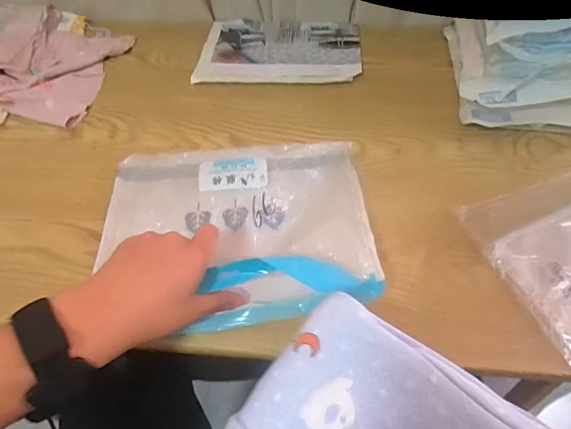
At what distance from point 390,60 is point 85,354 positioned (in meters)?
0.595

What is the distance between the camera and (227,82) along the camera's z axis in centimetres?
62.4

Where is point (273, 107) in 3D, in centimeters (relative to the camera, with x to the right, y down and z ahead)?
(-1.8, -15.5, 58.1)

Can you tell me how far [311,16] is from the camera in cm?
73.0

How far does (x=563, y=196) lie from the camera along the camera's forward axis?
0.459 m

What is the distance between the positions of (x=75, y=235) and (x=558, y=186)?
22.06 inches

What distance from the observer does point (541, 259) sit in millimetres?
414

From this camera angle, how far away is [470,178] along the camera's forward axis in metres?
0.480

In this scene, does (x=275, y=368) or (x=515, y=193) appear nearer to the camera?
(x=275, y=368)

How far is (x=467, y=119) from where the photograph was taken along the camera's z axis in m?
0.517

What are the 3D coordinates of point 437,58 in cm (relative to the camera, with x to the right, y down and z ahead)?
(24.2, -24.7, 63.8)

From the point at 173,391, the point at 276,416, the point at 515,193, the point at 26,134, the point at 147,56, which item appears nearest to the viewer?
the point at 276,416

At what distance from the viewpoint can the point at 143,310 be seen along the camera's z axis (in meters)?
0.289

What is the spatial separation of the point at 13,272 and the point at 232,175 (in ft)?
0.831

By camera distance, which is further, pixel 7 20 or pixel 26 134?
pixel 7 20

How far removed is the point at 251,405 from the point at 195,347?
109mm

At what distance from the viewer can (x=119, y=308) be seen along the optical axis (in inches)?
10.96

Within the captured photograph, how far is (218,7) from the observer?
2.430 feet

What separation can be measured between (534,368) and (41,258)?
498 millimetres

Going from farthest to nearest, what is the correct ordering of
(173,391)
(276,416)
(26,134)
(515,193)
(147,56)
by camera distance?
1. (147,56)
2. (26,134)
3. (173,391)
4. (515,193)
5. (276,416)

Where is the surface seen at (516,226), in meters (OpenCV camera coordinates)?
(0.249, 0.013, 0.433)

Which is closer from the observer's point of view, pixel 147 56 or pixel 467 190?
pixel 467 190

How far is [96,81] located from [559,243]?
2.224ft
